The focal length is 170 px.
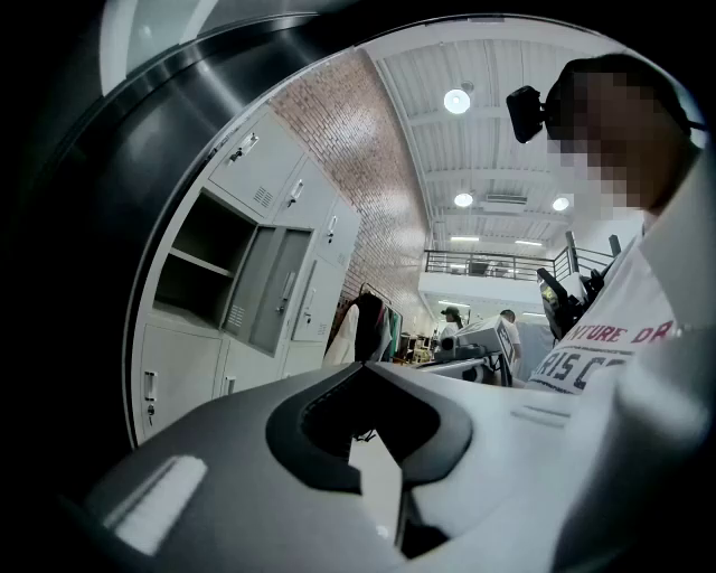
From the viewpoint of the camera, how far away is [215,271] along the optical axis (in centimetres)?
50.9

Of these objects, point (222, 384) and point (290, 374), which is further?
point (290, 374)

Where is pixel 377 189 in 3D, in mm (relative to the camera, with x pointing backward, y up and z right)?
(-2342, 1433, 287)

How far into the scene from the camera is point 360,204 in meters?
2.006

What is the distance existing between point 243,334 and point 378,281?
7.419ft

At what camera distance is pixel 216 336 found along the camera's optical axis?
1.550ft

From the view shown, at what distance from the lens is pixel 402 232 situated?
3.428 metres

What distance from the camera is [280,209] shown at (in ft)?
2.149

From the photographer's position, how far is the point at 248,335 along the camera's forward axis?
18.38 inches

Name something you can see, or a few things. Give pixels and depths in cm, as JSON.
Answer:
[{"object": "open door", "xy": [269, 284], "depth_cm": 51.5}]

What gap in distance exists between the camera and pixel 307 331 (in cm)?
85.5

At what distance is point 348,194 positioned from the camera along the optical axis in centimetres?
176.9

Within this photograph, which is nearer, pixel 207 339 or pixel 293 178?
pixel 207 339

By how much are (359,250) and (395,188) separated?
5.950 feet

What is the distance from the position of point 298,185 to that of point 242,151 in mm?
296

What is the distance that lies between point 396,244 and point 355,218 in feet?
7.169

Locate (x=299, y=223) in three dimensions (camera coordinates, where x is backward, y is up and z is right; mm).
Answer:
(-754, 292, -282)
